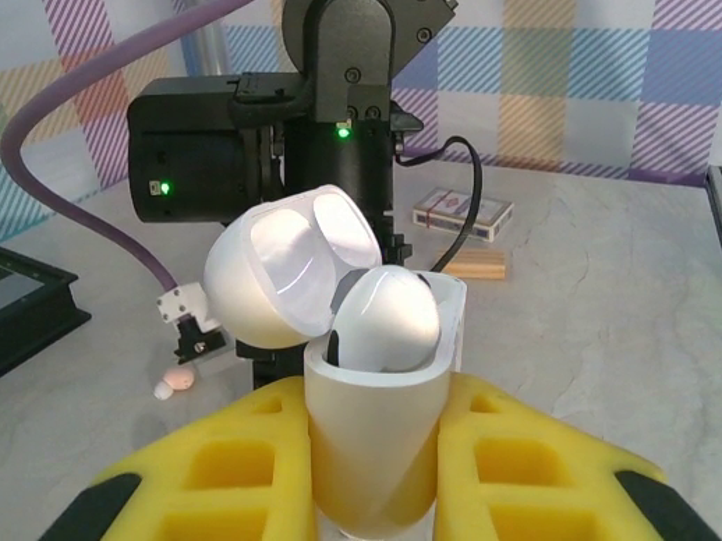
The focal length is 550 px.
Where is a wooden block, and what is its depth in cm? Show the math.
Pixel: (473, 262)
Opposite edges: (449, 264), (506, 264)
Span in pixels = 506 − 449 = 57 px
Real span ≈ 4.9 cm
Depth = focal length × real span / span in pixels = 550 × 4.9 / 57 = 47.3 cm
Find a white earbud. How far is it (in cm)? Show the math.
Pixel: (386, 325)
Opposite edges: (337, 311), (439, 329)
Span in pixels = √((439 − 337)² + (329 − 311)²) = 104 px
Real span ≈ 1.5 cm
Depth = focal length × real span / span in pixels = 550 × 1.5 / 104 = 7.9 cm
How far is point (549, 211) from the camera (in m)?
0.592
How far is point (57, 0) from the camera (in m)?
0.657
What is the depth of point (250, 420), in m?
0.071
